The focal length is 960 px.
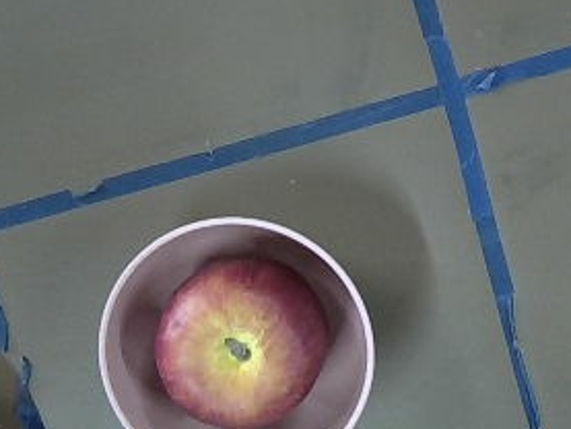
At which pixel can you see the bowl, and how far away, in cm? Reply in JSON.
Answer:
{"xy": [130, 394], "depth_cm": 44.5}

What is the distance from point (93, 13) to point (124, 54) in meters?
0.024

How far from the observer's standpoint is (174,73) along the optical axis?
18.32 inches

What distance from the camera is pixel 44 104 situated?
47.8cm

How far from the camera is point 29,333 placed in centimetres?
49.5

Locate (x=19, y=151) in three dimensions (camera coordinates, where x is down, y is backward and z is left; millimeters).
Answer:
(-30, -483, 126)

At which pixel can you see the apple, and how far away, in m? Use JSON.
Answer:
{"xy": [244, 345], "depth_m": 0.412}

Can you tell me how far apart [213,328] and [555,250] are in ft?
0.537

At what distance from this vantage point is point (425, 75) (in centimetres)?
44.4

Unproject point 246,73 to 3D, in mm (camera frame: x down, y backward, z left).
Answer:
(-67, -459, 18)

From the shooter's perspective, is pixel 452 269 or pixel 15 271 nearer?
pixel 452 269

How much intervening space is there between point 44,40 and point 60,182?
68 millimetres

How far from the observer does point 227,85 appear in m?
0.462

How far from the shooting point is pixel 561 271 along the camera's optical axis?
44.4 cm

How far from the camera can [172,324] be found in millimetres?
420

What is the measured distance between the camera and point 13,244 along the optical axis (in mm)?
490

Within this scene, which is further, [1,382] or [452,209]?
[1,382]

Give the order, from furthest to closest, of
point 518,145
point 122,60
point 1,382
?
1. point 1,382
2. point 122,60
3. point 518,145

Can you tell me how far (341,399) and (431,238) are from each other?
0.285 feet
